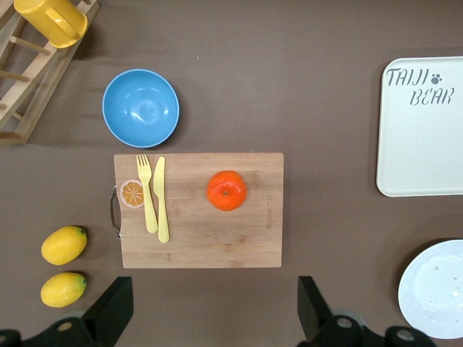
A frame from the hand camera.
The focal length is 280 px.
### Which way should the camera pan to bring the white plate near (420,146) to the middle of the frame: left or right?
right

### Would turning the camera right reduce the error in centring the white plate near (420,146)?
yes

